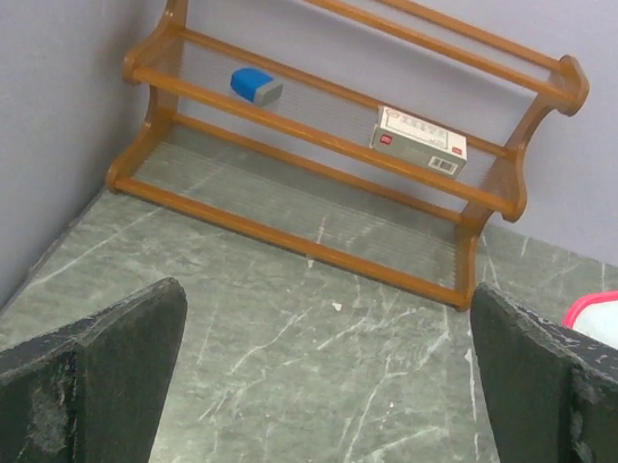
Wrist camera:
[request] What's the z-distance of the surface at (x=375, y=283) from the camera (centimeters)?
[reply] 65.1 cm
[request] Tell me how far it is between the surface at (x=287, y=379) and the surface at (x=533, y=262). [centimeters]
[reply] 47.0 cm
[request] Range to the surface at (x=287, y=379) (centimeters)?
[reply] 52.4 cm
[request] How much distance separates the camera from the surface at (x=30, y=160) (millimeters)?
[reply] 486 mm
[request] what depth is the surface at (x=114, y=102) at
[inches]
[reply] 24.2 in
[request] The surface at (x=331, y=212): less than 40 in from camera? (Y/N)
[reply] Y
